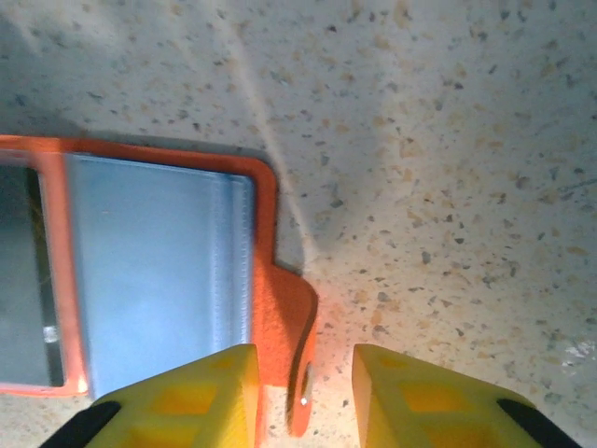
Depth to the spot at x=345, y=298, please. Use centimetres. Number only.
10.2
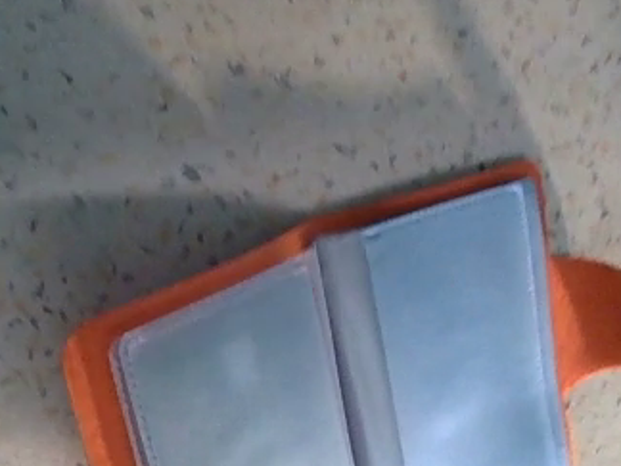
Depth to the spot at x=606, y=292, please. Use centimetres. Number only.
22.1
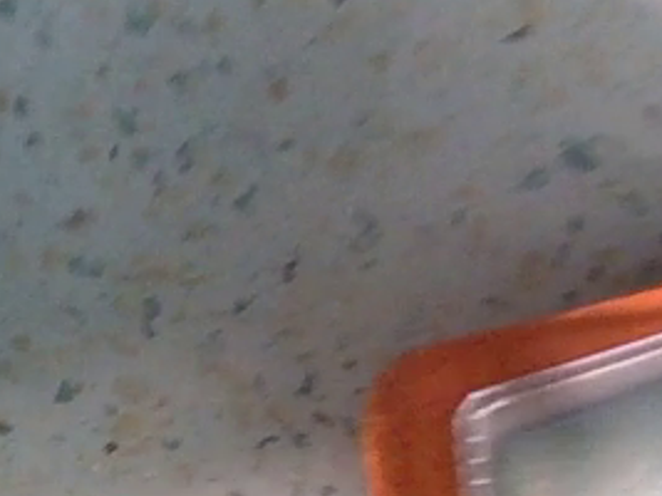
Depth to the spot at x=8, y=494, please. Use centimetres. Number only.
11.8
